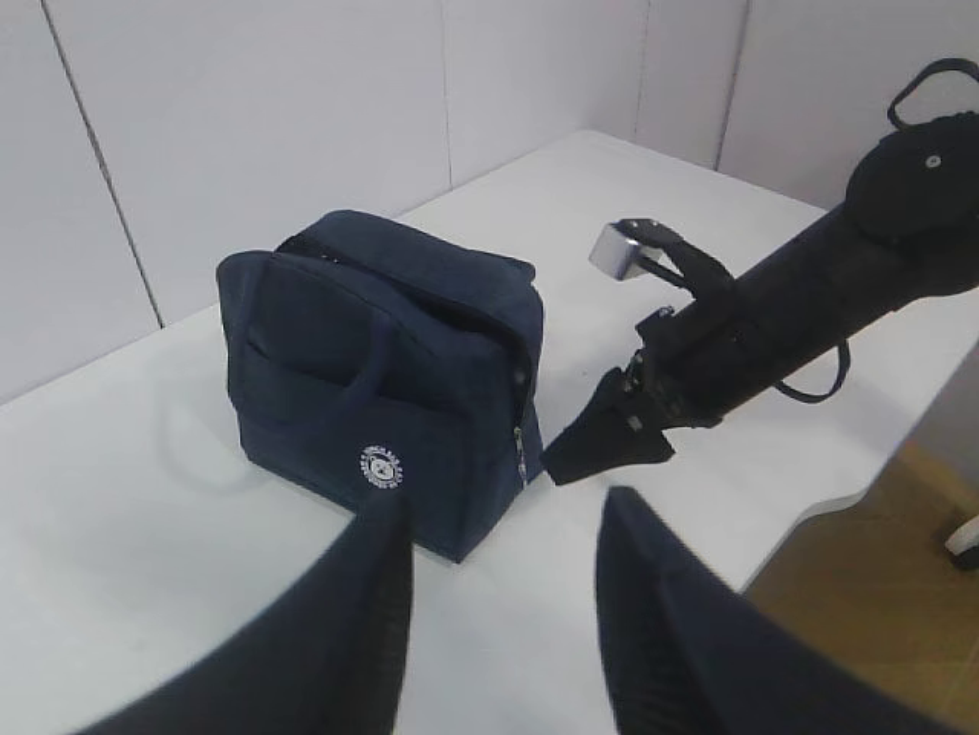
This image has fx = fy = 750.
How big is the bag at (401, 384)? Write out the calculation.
True size ≈ 22.7 cm
Endpoints: (223, 329), (537, 427)
Apparent size = √((537 − 223)² + (427 − 329)²) = 329 px
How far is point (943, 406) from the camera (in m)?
1.438
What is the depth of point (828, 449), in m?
0.622
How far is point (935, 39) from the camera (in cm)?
112.1
